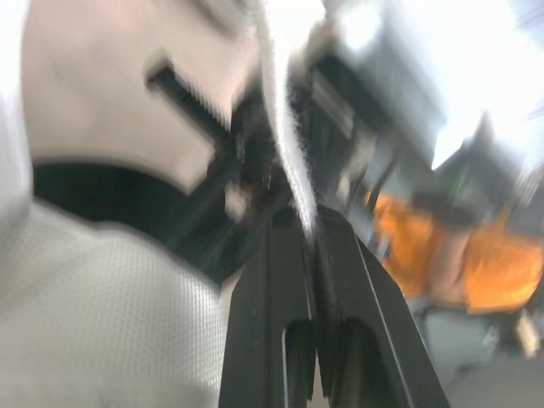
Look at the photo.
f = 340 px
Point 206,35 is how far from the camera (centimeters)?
25.0 cm.
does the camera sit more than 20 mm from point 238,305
Yes.
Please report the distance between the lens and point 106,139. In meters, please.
0.157 m.
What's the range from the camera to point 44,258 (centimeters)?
8.6 cm.
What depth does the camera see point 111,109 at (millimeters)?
165 mm.
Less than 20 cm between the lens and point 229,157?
Yes.
